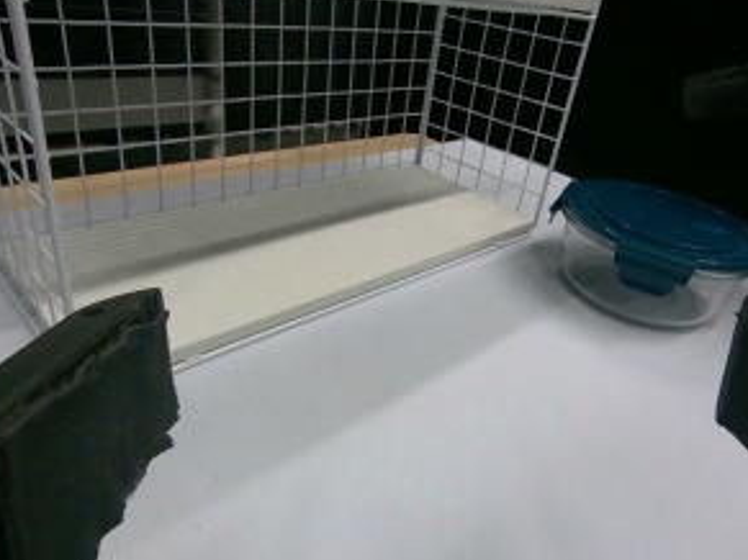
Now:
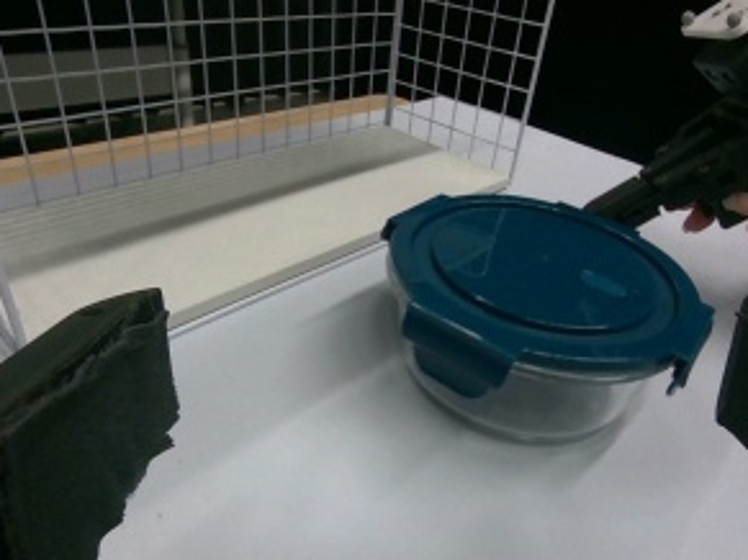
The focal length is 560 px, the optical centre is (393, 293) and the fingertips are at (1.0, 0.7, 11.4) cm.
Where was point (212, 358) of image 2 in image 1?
[248, 381]
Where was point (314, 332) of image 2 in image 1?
[346, 360]
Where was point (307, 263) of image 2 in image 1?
[340, 294]
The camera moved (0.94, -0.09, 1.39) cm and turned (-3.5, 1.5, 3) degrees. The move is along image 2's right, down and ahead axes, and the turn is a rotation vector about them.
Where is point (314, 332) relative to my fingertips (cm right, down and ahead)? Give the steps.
In image 1: (346, 360)
Lens distortion: small
Corrected for the turn = (346, 360) rotated by (3.5, -1.5, -3) degrees = (334, 328)
Parallax in x = 334 − 314 = 20 px
Pixels from centre = 334 − 393 = -59 px
Depth = (focal length × move right − pixels from centre × move ahead) / parallax = (560 × 0.94 − (-59) × 1.39) / 20 = (526.4 − (-82.01)) / 20 = 608.41 / 20 = 30.4 cm
Right of the camera = (x − centre x) × depth / focal length = (314 − 393) × 30.4 / 560 = -4.3 cm
Down from the camera = (y − centre y) × depth / focal length = (332 − 293) × 30.4 / 560 = 2.1 cm
From the fingertips = (right, down, depth) − fingertips = (-4.3, 2.1, 30.4) − (1.0, 0.7, 11.4) = (-5.3, 1.4, 19.0) cm
Would closing now pinch that exact spot? no
